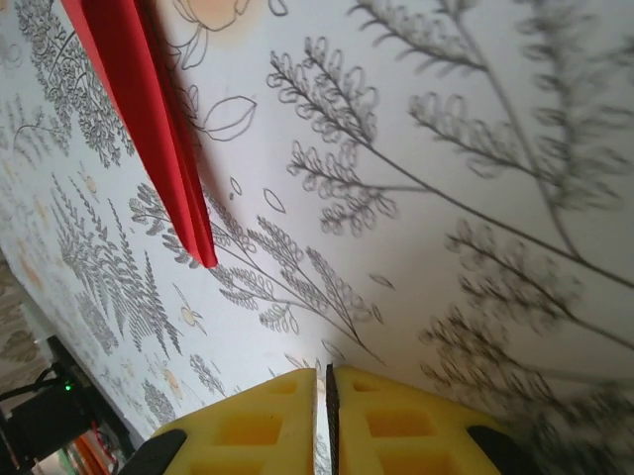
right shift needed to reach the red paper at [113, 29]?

no

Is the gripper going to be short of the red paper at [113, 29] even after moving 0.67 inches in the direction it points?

yes

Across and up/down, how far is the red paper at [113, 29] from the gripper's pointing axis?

left: 1.9 inches / up: 3.1 inches

